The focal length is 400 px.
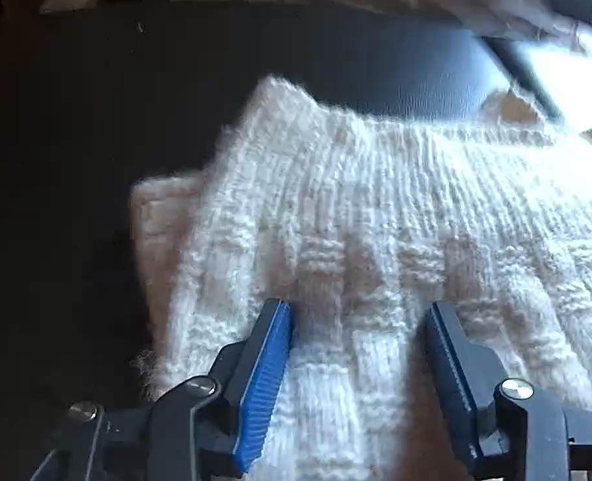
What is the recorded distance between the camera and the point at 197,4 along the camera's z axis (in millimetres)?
384

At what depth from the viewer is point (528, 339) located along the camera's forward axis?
11.5 cm

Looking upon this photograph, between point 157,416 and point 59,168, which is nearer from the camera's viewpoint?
point 157,416

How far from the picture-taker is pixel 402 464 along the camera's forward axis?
0.313 ft

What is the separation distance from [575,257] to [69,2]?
0.695 metres

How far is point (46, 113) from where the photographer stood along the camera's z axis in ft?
0.866

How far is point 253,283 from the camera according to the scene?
0.436 ft

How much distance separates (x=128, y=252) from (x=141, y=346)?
0.173 ft

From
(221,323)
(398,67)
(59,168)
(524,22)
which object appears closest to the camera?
(221,323)

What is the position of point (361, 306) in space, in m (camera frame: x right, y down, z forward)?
(0.020, 0.021, 0.126)

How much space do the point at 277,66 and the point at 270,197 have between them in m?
0.198

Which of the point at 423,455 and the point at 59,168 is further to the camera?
the point at 59,168

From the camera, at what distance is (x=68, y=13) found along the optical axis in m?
0.379

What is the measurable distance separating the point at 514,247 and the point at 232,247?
10.5 cm

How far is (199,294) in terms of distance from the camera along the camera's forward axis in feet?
0.426

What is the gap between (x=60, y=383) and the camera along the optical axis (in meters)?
0.154

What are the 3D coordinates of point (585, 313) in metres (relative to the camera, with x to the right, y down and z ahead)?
(0.103, 0.030, 0.117)

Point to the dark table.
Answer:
(5, 153)
